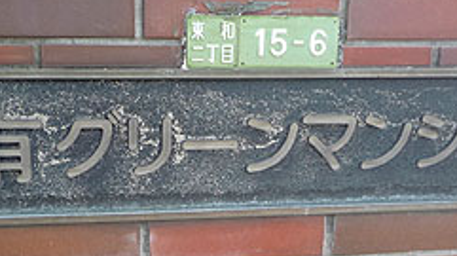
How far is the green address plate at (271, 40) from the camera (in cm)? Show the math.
Opposite edges: (184, 40), (341, 40)
Actual size ~ 18.2 cm
Size in the image = 341 - 184 = 157 px
Focal length ~ 660 px
Distance from the camera = focal length * actual size / size in the image = 660 * 18.2 / 157 = 76.5 cm
